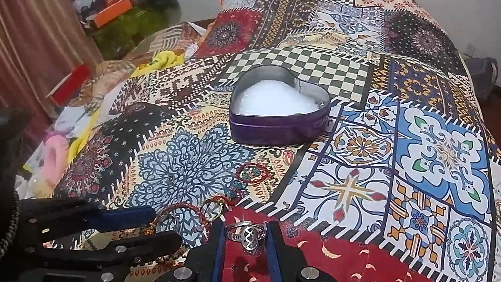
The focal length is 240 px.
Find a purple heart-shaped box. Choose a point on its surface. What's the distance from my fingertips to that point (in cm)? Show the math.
Where the fingertips would meet: at (243, 235), depth ~ 12.9 cm
Purple heart-shaped box: at (248, 129), depth ~ 20.5 cm
Forward = object depth - fingertip depth = 20.5 - 12.9 = 7.6 cm
Right of the fingertips ~ 0.5 cm
Down from the fingertips ~ -7.3 cm
Straight-line distance = sqrt(forward**2 + right**2 + down**2) = sqrt(7.6**2 + 0.5**2 + (-7.3)**2) = 10.5 cm
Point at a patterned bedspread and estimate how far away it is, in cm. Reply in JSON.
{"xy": [406, 196], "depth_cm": 15.0}
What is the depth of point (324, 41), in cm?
45.0
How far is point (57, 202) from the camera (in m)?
0.151
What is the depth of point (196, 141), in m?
0.249
